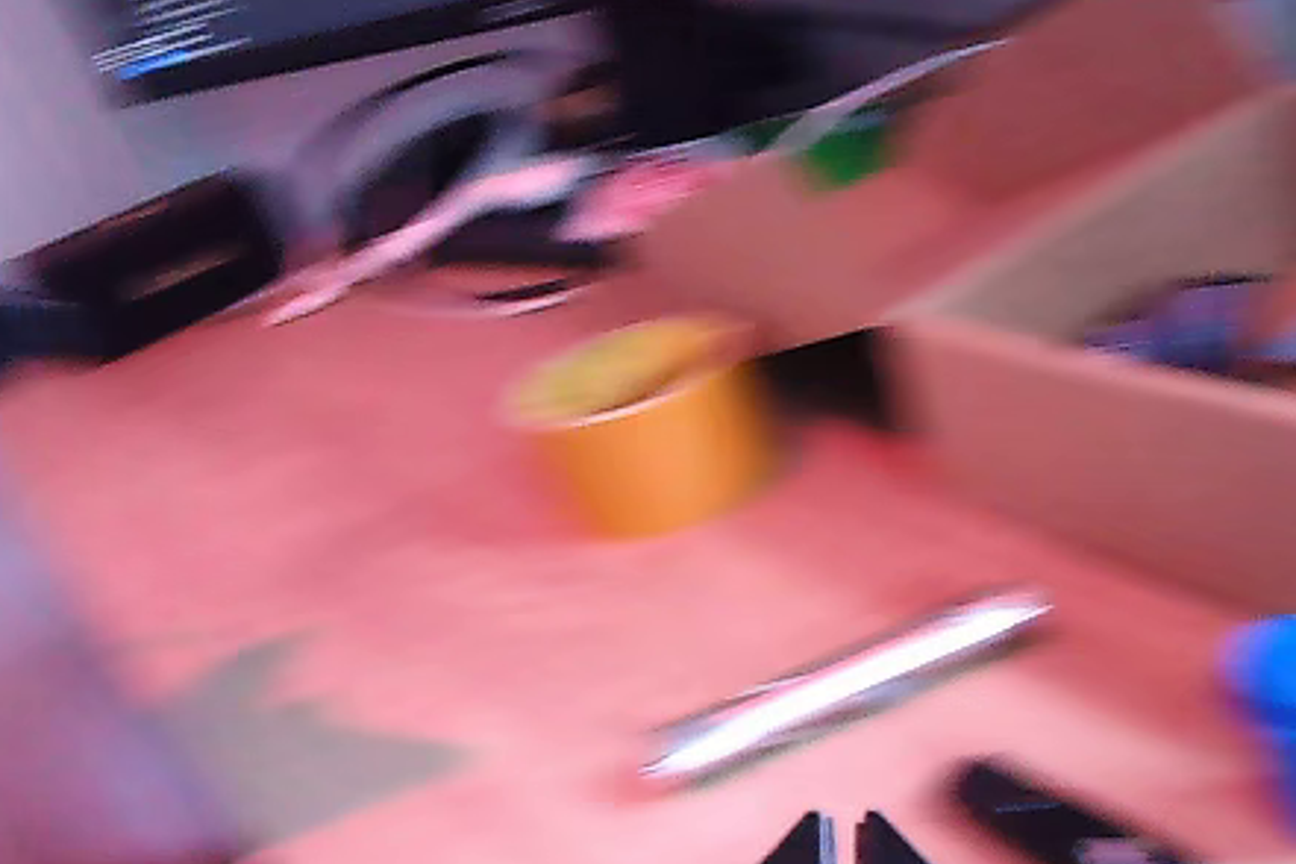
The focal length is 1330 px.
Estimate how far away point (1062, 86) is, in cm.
57.0
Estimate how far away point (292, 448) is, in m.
0.658
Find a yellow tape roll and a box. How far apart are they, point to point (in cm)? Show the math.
Yellow tape roll: at (648, 421), depth ≈ 45.5 cm
Box: at (1053, 148), depth ≈ 59.4 cm
Gap across the image ≈ 21.2 cm
Depth gap = 59.4 - 45.5 = 13.9 cm
Distance = sqrt(gap across the image^2 + depth gap^2) = sqrt(21.2^2 + 13.9^2) = 25.4 cm
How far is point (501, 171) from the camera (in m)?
0.873
